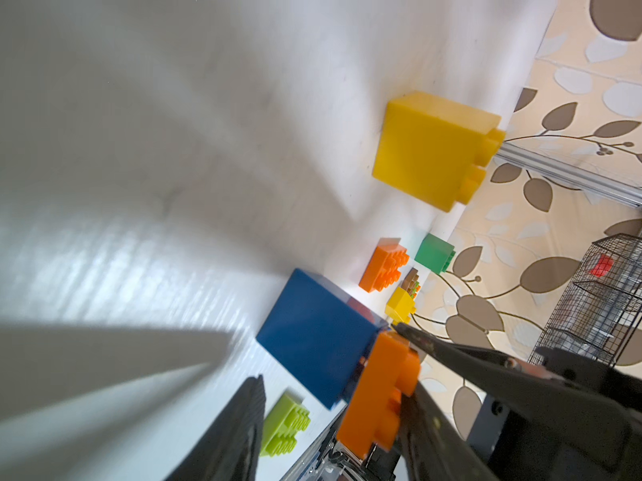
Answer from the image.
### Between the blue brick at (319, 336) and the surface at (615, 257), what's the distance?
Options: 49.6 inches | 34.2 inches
34.2 inches

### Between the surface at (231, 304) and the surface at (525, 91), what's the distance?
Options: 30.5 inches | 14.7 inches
30.5 inches

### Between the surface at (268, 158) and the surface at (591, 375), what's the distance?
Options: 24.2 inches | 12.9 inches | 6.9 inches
6.9 inches

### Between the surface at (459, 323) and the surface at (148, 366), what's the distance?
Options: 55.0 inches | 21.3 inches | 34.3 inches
34.3 inches

